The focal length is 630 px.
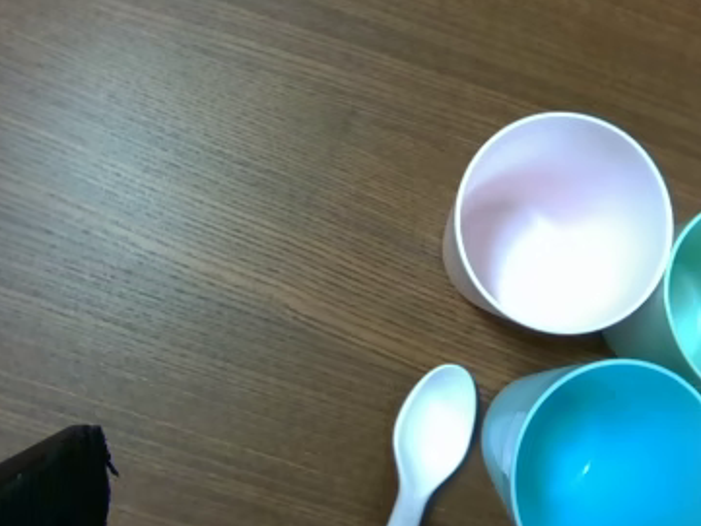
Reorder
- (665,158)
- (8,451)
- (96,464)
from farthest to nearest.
(665,158), (8,451), (96,464)

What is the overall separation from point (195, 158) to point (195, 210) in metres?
0.024

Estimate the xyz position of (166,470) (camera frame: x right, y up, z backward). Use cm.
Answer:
(-7.6, -8.6, -27.5)

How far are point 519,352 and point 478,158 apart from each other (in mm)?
113

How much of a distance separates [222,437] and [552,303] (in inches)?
6.13

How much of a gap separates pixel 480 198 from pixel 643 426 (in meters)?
0.119

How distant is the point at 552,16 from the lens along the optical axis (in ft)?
0.993

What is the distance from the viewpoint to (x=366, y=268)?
11.26 inches

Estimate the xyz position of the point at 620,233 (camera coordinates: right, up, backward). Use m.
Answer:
(0.101, 0.011, -0.226)

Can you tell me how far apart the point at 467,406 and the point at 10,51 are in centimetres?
25.8

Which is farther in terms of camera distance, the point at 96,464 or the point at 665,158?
the point at 665,158

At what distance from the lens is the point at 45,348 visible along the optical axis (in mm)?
280

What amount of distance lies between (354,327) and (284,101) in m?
0.109

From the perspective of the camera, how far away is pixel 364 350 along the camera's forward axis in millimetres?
282

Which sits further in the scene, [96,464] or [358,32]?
[358,32]

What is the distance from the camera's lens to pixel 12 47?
29.5 centimetres

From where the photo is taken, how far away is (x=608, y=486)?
247mm

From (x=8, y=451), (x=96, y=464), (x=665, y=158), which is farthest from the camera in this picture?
(x=665, y=158)

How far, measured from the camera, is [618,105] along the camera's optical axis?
29.8 centimetres

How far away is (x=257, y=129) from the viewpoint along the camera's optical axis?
0.961ft

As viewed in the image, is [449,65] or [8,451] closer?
[8,451]

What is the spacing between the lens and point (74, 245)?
285 millimetres

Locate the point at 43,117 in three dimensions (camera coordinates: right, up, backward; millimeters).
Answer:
(-135, 65, -292)
